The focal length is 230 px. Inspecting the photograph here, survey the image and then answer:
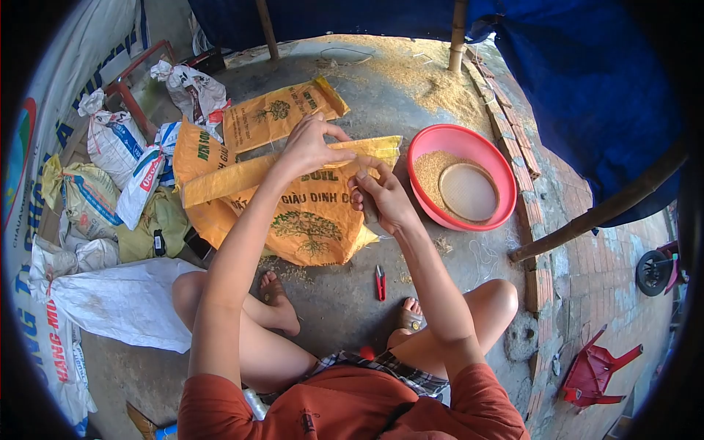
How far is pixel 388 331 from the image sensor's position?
0.639m

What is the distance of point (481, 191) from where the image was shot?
818 mm

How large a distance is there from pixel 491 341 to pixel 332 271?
1.771 feet

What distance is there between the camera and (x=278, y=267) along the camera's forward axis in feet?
2.408

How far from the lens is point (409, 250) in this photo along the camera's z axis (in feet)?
1.056

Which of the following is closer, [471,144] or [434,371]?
[434,371]

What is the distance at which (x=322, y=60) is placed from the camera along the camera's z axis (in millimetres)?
1235

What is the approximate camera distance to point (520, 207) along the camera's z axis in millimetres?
805

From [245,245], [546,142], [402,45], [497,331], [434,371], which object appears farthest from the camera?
[402,45]

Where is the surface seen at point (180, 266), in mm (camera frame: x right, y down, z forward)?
(-621, 174, 643)

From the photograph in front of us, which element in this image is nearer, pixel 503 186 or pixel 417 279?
pixel 417 279

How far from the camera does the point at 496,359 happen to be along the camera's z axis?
1.925 feet

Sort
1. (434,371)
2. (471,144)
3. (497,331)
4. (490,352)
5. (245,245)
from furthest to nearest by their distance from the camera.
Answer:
(471,144) > (490,352) > (434,371) > (497,331) > (245,245)

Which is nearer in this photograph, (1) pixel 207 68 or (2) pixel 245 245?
(2) pixel 245 245

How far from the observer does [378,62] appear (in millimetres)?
1267

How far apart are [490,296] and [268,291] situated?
0.611 meters

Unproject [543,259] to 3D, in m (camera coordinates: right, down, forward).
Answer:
(0.797, 0.167, 0.661)

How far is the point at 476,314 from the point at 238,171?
47.1cm

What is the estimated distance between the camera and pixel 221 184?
13.39 inches

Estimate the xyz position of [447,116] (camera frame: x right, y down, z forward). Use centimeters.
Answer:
(52.8, -55.6, 105.2)

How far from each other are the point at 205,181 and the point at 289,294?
1.590 feet

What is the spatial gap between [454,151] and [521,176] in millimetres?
365

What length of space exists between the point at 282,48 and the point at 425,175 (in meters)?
1.622
